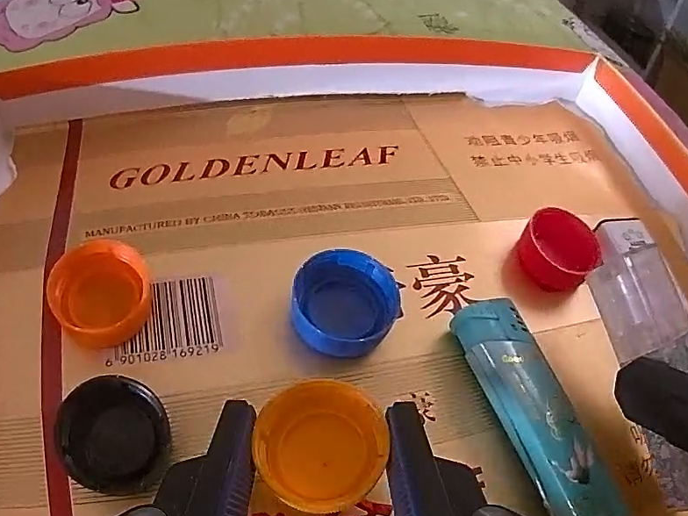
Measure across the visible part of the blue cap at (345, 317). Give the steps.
Actual size: about 3.3 cm
Edges: (345, 249), (345, 359)
Size in pixels = 359 - 249 = 110 px
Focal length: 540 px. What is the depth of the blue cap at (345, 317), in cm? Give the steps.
Distance from the camera = focal length * actual size / size in pixels = 540 * 3.3 / 110 = 16.2 cm
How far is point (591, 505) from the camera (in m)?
0.126
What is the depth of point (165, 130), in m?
0.212
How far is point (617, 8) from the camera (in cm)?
132.0
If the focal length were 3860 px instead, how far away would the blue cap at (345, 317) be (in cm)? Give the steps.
Distance from the camera = focal length * actual size / size in pixels = 3860 * 3.3 / 110 = 115.8 cm
